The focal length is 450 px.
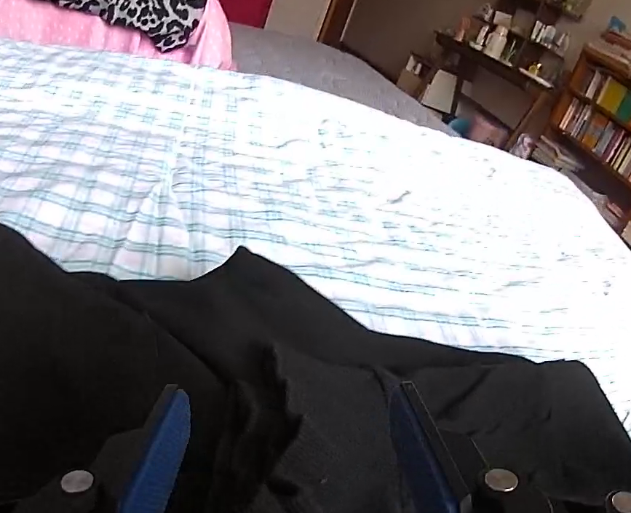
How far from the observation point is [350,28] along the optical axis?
5051 mm

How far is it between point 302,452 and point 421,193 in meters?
0.459

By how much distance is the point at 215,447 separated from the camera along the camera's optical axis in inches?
7.05

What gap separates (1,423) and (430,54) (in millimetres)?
4081

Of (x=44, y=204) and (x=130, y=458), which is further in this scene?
(x=44, y=204)

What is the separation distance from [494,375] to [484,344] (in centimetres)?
9.2

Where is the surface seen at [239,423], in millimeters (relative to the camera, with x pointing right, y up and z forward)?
(-33, -74, 188)

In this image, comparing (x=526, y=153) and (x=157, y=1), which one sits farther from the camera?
(x=526, y=153)

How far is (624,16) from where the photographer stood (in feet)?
6.545

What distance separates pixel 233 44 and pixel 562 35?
7.239 ft

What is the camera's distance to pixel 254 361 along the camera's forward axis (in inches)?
8.52

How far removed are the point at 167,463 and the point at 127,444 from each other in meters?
0.011

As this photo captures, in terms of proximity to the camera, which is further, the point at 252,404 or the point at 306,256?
the point at 306,256

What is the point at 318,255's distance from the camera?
0.372m

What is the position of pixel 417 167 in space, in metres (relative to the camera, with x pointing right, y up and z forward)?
(0.148, 0.129, 0.631)

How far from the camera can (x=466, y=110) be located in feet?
10.803

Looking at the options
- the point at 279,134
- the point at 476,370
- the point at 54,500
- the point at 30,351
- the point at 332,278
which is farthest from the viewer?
the point at 279,134

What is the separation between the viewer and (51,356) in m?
0.170

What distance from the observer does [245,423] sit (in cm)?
18.7

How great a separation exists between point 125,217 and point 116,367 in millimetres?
171

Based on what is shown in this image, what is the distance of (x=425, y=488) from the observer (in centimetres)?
7.7

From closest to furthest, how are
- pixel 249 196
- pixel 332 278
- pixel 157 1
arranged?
pixel 332 278
pixel 249 196
pixel 157 1

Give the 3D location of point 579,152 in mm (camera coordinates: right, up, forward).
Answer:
(1597, 638, 2313)
